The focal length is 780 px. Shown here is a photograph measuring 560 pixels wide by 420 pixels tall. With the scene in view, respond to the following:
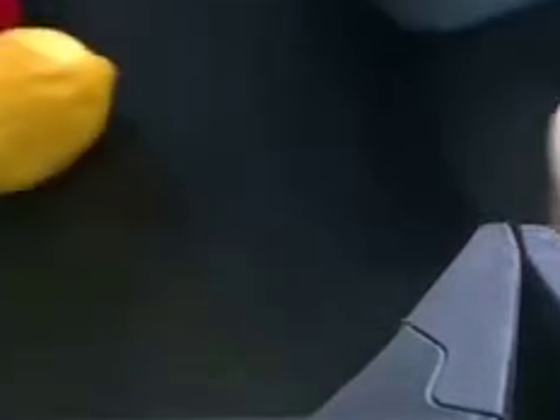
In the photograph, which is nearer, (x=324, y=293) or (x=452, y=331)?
(x=452, y=331)

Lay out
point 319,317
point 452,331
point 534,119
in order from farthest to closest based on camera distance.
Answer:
point 534,119 > point 319,317 > point 452,331

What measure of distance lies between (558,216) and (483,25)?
149 mm

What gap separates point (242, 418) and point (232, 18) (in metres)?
0.17

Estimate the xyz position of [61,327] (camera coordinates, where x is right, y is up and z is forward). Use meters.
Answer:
(-0.067, -0.036, 0.276)

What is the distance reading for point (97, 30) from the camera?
353 mm

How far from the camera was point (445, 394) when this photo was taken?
62 millimetres

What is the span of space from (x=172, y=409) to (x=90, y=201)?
0.282 feet

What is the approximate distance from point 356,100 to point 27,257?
128mm

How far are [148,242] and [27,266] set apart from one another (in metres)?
0.04

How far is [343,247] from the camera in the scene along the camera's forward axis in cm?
27.6

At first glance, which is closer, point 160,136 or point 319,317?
point 319,317

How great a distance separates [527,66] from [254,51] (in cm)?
11.4

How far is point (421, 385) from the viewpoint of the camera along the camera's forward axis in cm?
6.4

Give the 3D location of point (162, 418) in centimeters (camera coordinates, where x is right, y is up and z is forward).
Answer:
(-3.2, -6.1, 25.3)

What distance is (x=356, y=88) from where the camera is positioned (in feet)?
1.03

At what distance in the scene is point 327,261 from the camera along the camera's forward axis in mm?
274

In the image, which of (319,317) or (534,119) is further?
(534,119)

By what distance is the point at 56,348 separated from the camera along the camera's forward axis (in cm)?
27.2

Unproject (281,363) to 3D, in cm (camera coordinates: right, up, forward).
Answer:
(0.2, -4.7, 25.6)

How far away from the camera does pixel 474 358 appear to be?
6.7 cm

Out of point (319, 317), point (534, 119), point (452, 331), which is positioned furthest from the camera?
point (534, 119)

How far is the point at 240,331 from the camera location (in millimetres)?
265
